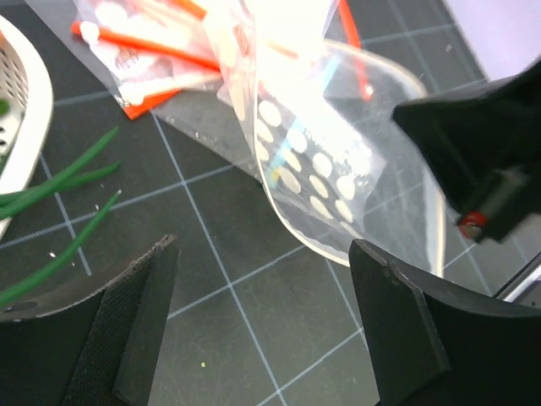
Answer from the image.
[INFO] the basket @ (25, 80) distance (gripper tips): 20.0 cm
